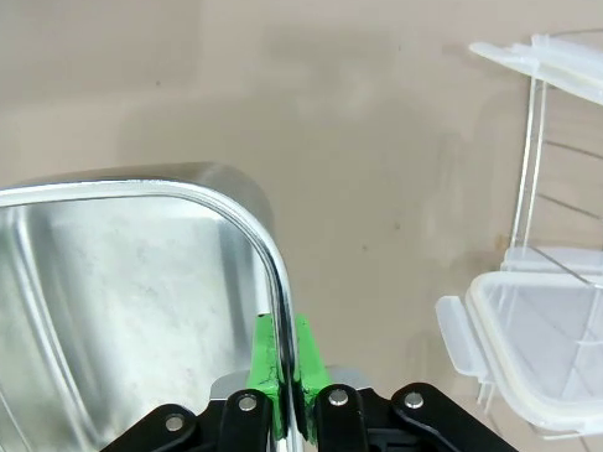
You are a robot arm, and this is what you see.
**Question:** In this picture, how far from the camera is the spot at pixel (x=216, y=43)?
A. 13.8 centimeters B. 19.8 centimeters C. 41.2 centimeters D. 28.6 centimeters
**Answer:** D.

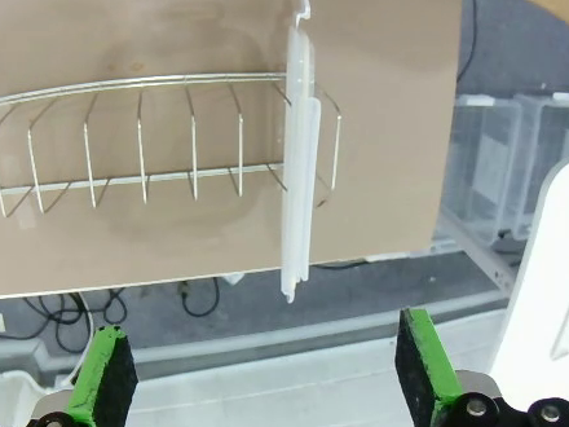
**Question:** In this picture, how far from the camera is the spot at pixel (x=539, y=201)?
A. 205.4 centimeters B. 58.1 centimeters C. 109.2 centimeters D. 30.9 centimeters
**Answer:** B.

